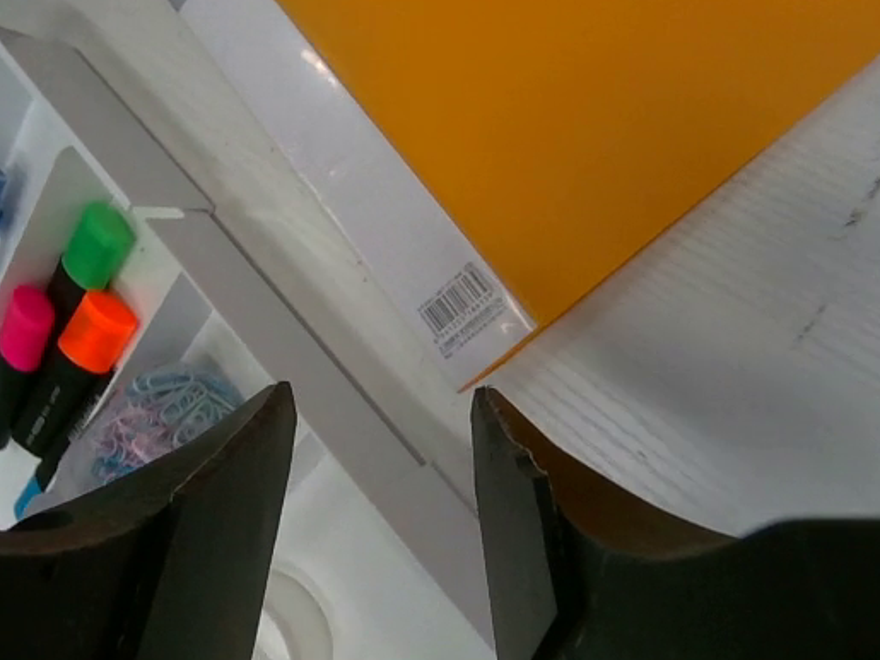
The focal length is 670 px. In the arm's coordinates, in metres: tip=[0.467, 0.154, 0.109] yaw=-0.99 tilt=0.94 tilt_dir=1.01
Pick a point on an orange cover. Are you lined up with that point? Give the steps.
Orange cover: pixel (571, 67)
Spot straight below the gripper: (506, 365)
Offset right in the image ≈ 0.019 m
Offset up in the image ≈ 0.091 m
Image right, in the arm's axes = (cos(yaw), sin(yaw)) = (cos(-0.99), sin(-0.99)) = (0.549, -0.836)
Image up, in the arm's axes = (-sin(yaw), cos(yaw)) = (0.836, 0.549)
Move = offset right × image right + offset up × image up = 0.019 × (0.549, -0.836) + 0.091 × (0.836, 0.549) = (0.087, 0.034) m
New position = tip + move = (0.467, 0.154) + (0.087, 0.034) = (0.554, 0.188) m
Length of the move = √(0.087² + 0.034²) = 0.093 m
Lined up (within 0.02 m)? 0.093 ≥ 0.02, so no
